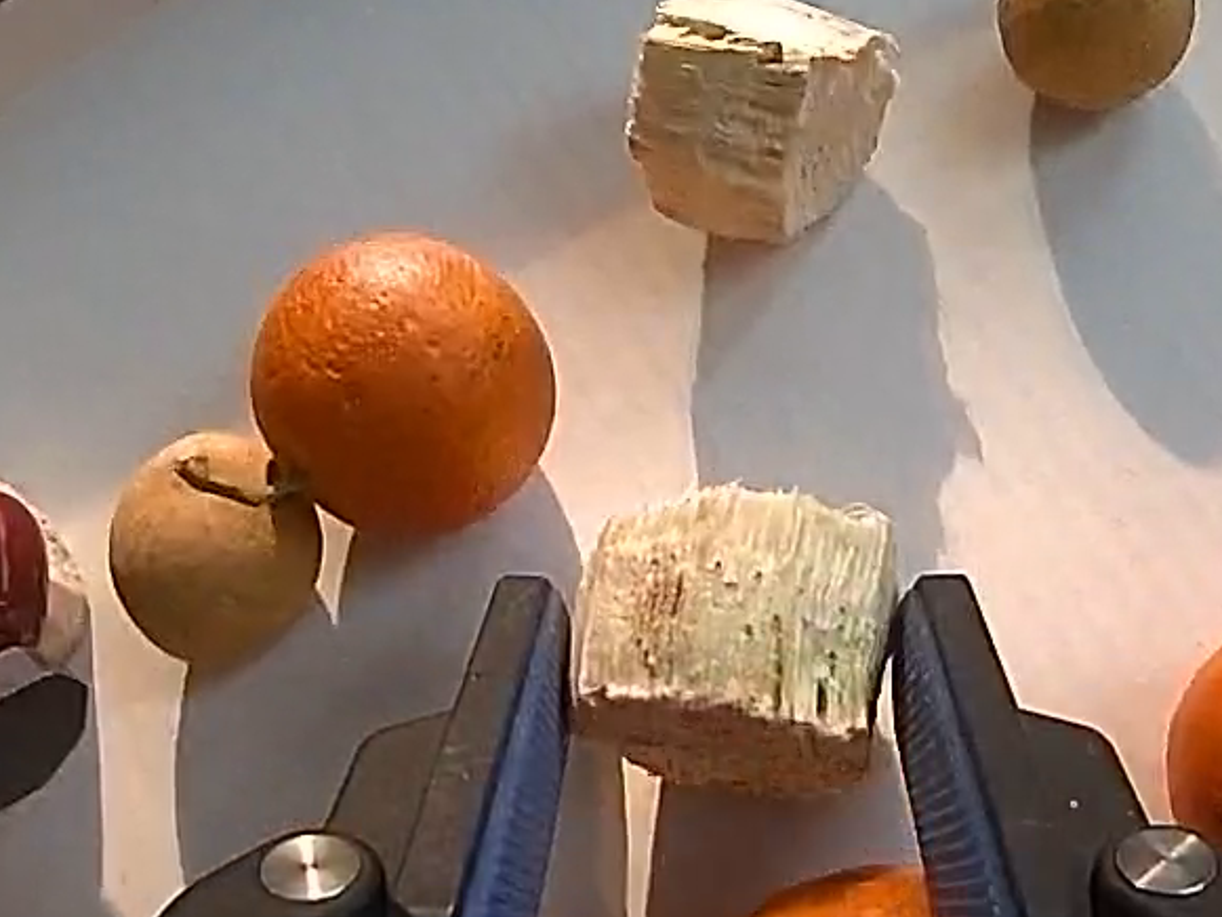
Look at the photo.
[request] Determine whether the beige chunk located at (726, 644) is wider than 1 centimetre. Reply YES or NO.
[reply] YES
